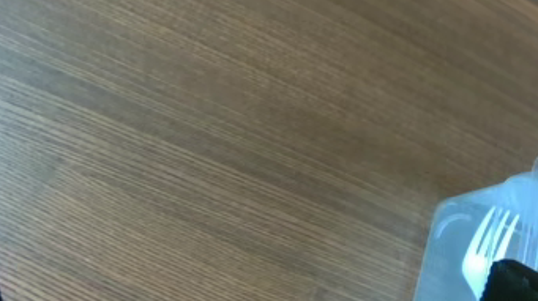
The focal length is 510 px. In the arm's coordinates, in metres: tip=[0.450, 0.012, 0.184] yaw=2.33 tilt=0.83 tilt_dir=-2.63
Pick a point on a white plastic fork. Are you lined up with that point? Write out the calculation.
White plastic fork: pixel (491, 238)
Where the gripper would land if lowered vertically: (143, 284)
Offset right in the picture ≈ 0.224 m
Offset up in the picture ≈ 0.030 m
Picture right, in the arm's axes = (cos(yaw), sin(yaw)) = (cos(2.33), sin(2.33)) = (-0.688, 0.725)
Picture up, in the arm's axes = (-sin(yaw), cos(yaw)) = (-0.725, -0.688)
Move = offset right × picture right + offset up × picture up = 0.224 × (-0.688, 0.725) + 0.030 × (-0.725, -0.688) = (-0.176, 0.142) m
Goal = tip + move = (0.450, 0.012) + (-0.176, 0.142) = (0.274, 0.154) m
Distance to move = √((-0.176)² + 0.142²) = 0.226 m
Lined up (within 0.02 m)? 0.226 ≥ 0.02, so no
